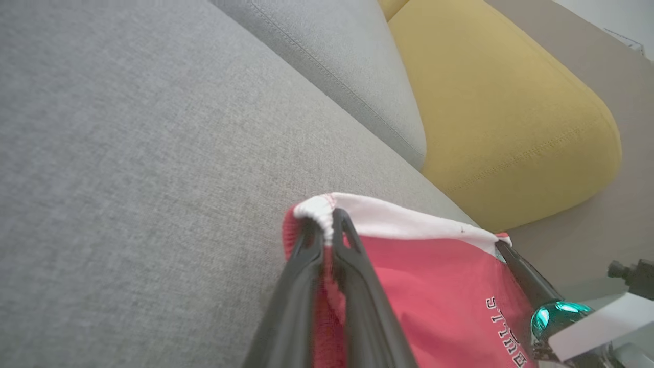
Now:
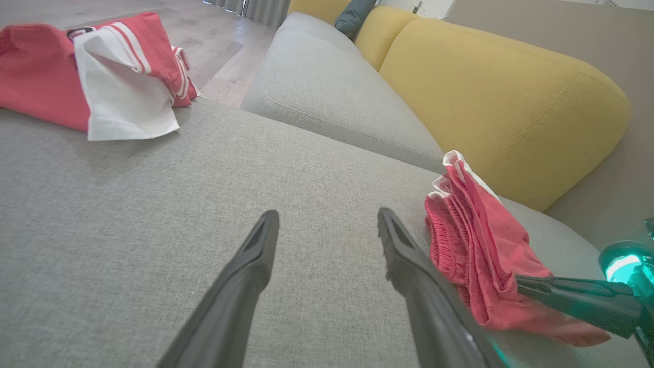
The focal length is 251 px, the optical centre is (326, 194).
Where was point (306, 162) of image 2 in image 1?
[253, 111]
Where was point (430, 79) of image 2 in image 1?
[441, 55]
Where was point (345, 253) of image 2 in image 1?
hidden
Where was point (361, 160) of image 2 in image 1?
[342, 131]
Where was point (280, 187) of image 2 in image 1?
[174, 150]
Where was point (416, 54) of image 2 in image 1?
[435, 20]
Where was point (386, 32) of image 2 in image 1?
out of view
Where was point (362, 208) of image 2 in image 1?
hidden
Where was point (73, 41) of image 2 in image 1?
out of view
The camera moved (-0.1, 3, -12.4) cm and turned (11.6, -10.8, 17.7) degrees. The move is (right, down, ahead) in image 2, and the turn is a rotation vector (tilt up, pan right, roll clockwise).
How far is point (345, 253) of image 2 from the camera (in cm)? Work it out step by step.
Match in image 1: hidden, so can't triangulate
Depth ≈ 21.7 cm
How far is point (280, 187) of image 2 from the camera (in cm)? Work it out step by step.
Match in image 1: (174, 150)
Lens distortion: small
Without the rotation = (174, 150) rotated by (-11.6, 10.8, -17.7) degrees = (234, 239)
Disparity in y = 239 - 187 = 52 px
Pixels from centre = 239 - 194 = 45 px
Depth = (focal length × move down - pixels from centre × move ahead) / disparity = (251 × 3 - 45 × (-12.4)) / 52 = (753 - (-558)) / 52 = 1311 / 52 = 25.2 cm
